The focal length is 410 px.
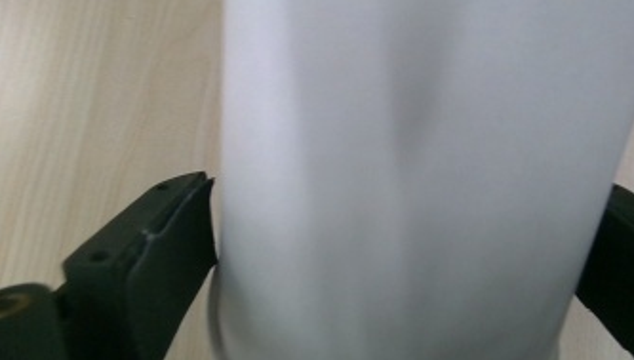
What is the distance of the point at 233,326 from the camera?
0.247ft

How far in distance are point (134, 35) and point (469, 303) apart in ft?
0.737

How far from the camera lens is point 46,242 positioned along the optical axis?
0.709 feet

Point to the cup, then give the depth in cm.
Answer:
(433, 166), 5.2 cm

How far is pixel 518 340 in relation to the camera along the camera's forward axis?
64 millimetres

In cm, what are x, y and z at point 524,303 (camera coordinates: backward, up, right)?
(-6.2, -1.9, 3.2)

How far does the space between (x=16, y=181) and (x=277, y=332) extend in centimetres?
21.7

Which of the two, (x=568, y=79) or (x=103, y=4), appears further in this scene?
(x=103, y=4)

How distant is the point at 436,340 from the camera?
0.199ft

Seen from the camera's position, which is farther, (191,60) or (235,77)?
(191,60)

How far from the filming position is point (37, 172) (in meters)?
0.221

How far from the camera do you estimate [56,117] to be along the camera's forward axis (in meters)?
0.224

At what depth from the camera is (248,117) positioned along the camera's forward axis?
0.061m

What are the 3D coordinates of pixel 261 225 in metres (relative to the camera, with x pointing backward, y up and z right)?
(-0.064, -0.007, -0.008)

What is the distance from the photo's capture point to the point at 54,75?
0.227 m

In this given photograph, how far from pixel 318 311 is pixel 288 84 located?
1.30 inches

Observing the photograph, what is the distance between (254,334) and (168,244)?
0.068ft
